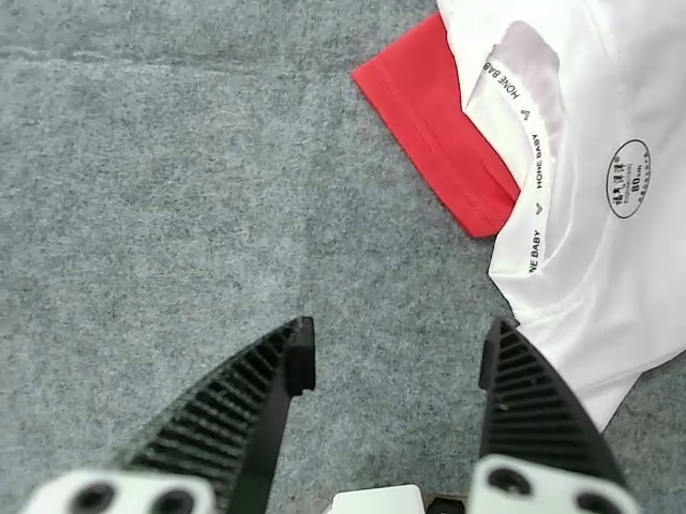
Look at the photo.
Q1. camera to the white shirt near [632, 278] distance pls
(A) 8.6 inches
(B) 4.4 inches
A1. A

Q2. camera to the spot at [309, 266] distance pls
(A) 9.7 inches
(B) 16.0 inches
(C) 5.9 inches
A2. A

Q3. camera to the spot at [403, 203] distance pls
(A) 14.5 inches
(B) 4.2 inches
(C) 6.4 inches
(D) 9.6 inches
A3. D

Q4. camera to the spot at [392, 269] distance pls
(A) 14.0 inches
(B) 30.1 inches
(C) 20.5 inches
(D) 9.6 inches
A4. D

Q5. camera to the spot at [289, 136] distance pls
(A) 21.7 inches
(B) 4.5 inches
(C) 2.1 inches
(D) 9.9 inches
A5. D

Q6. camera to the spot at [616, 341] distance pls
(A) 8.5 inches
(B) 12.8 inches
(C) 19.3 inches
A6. A

